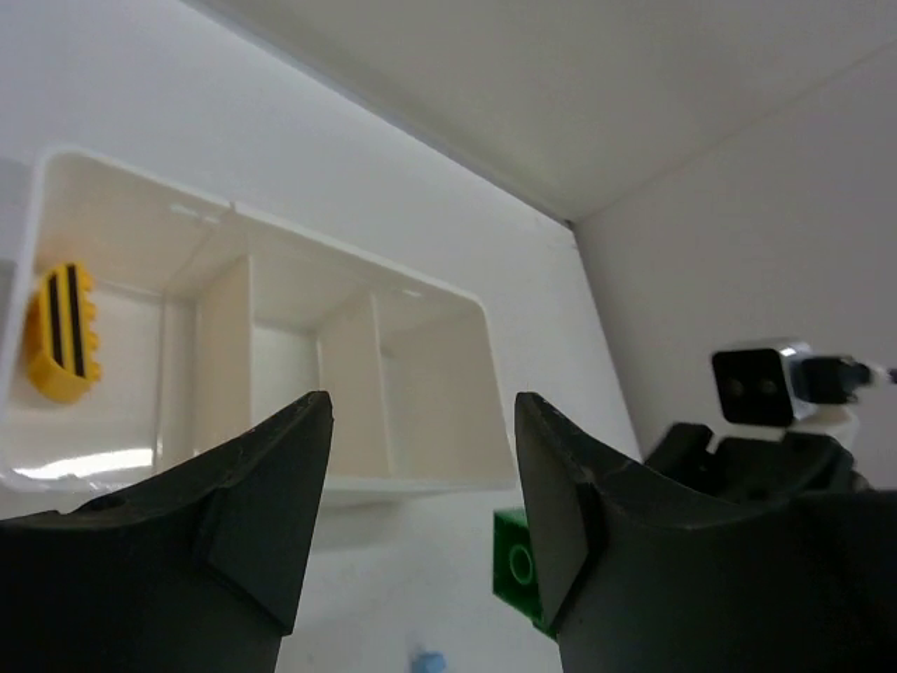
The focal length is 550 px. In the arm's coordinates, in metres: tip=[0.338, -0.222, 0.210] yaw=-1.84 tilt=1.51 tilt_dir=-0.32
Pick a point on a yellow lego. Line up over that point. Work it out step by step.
Yellow lego: pixel (60, 342)
Spot straight below the gripper: (149, 544)
Gap right in the picture ≈ -0.072 m
Gap up in the picture ≈ 0.069 m
Picture right, in the arm's axes = (cos(yaw), sin(yaw)) = (cos(-1.84), sin(-1.84)) = (-0.266, -0.964)
Picture up, in the arm's axes = (-sin(yaw), cos(yaw)) = (0.964, -0.266)
Move = gap right × picture right + gap up × picture up = -0.072 × (-0.266, -0.964) + 0.069 × (0.964, -0.266) = (0.086, 0.051) m
Goal = tip + move = (0.338, -0.222) + (0.086, 0.051) = (0.424, -0.171) m
Length of the move = √(0.086² + 0.051²) = 0.100 m
Lined up before moving (within 0.02 m)? 0.100 ≥ 0.02, so no
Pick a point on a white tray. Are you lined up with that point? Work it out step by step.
White tray: pixel (231, 314)
Spot straight below the gripper: (149, 544)
Gap right in the picture ≈ -0.007 m, ignoring height (the point only appears right of the landing spot because of the viewpoint)
Gap up in the picture ≈ 0.112 m
Picture right, in the arm's axes = (cos(yaw), sin(yaw)) = (cos(-1.84), sin(-1.84)) = (-0.266, -0.964)
Picture up, in the arm's axes = (-sin(yaw), cos(yaw)) = (0.964, -0.266)
Move = gap right × picture right + gap up × picture up = -0.007 × (-0.266, -0.964) + 0.112 × (0.964, -0.266) = (0.110, -0.023) m
Goal = tip + move = (0.338, -0.222) + (0.110, -0.023) = (0.448, -0.245) m
Length of the move = √(0.110² + (-0.023)²) = 0.112 m
Lined up (within 0.02 m)? 0.112 ≥ 0.02, so no
